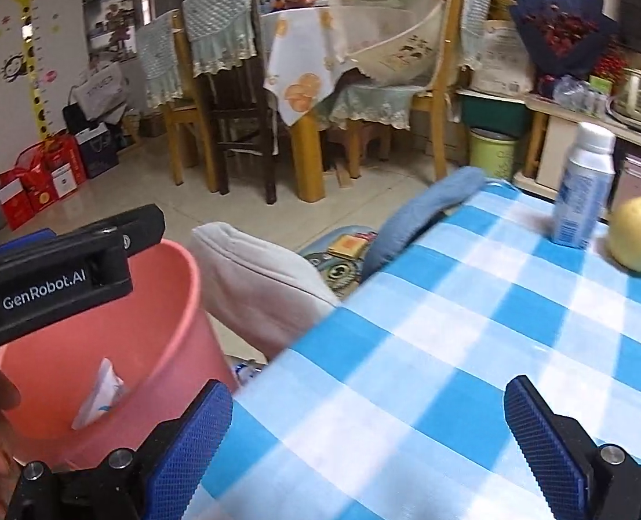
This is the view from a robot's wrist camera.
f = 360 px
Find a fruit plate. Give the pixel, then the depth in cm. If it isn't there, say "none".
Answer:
none
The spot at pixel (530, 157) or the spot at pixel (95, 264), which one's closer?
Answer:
The spot at pixel (95, 264), by the look of it.
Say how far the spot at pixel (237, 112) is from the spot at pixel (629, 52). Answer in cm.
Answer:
About 162.4 centimeters apart.
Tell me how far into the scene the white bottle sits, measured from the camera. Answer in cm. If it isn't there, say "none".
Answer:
About 27.6 centimeters.
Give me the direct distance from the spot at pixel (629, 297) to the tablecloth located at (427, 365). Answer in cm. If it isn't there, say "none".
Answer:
Around 22.5 centimeters.
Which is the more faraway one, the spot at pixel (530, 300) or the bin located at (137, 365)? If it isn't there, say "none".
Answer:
The bin located at (137, 365) is the farther one.
